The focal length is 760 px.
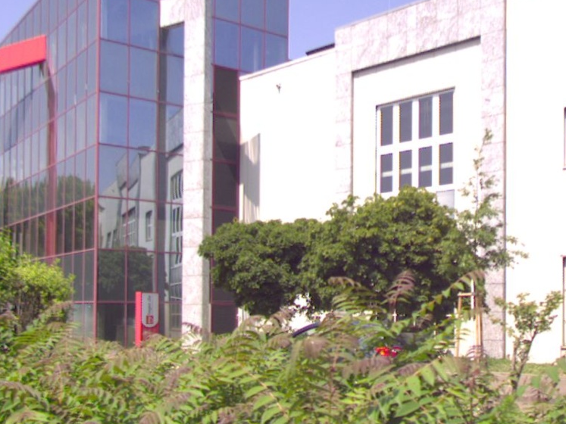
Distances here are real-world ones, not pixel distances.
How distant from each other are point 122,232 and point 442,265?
18.0 metres

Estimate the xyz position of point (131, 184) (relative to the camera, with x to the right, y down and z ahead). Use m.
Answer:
(-6.75, -1.14, 35.29)

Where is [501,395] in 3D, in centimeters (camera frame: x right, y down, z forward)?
(403, 328, 1339)

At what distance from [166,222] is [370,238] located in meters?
17.4

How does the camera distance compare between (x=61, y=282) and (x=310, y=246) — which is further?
(x=310, y=246)

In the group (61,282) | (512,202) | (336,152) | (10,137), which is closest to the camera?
(61,282)

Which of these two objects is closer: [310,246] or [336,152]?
[310,246]

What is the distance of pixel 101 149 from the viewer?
34701mm

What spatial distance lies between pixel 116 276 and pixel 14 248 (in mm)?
24210

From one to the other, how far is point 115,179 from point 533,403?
2523cm

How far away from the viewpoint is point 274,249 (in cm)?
2635

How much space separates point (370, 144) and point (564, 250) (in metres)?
9.97

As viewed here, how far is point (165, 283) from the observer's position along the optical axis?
35.6m

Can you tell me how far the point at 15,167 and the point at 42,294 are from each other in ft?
127

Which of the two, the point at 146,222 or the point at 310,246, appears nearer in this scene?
the point at 310,246

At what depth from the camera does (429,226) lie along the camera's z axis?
74.4 feet

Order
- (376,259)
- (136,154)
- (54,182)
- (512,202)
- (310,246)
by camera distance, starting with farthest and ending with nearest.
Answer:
1. (54,182)
2. (136,154)
3. (512,202)
4. (310,246)
5. (376,259)

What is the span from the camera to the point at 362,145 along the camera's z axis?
106ft

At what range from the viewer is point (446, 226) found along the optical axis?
2381 cm

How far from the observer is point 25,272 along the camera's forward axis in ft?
31.6

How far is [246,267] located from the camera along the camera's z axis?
84.3 feet

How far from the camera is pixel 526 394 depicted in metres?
13.5

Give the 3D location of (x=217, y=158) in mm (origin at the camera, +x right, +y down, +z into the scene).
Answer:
(-3080, -2452, 37786)
